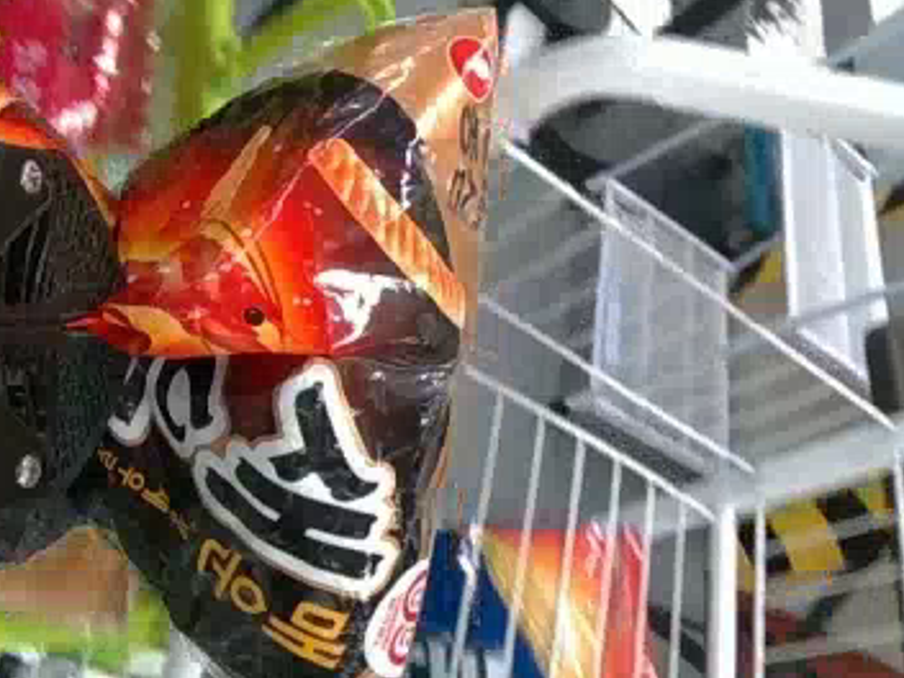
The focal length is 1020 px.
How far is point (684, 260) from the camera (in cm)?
212.9
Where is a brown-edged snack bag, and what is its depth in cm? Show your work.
Position in the image: (299, 240)
Edges: (92, 327), (449, 392)
Size in pixels = √((449 − 92)² + (392 − 327)²) = 363 px
True size ≈ 5.9 cm
Distance from the camera = focal length × true size / size in pixels = 1020 × 5.9 / 363 = 16.6 cm
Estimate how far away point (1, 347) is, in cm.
13.8
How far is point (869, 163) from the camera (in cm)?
194.2
